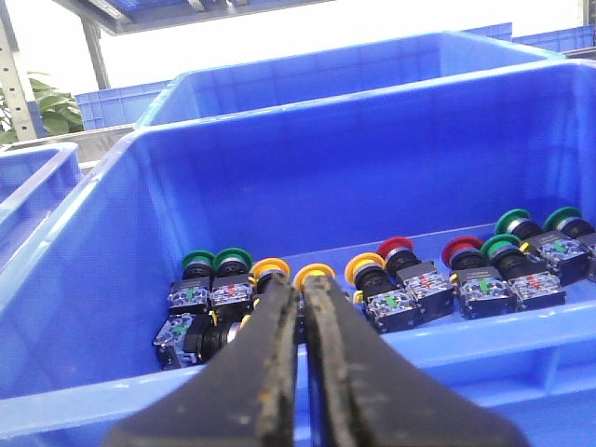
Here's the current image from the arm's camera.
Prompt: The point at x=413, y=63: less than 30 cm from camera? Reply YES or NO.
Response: NO

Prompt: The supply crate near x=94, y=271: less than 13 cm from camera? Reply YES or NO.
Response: NO

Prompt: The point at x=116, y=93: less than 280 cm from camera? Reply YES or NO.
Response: YES

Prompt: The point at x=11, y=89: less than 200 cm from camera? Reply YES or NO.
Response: YES

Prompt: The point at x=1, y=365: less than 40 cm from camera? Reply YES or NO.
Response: YES

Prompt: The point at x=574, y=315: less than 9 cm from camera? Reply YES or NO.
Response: NO

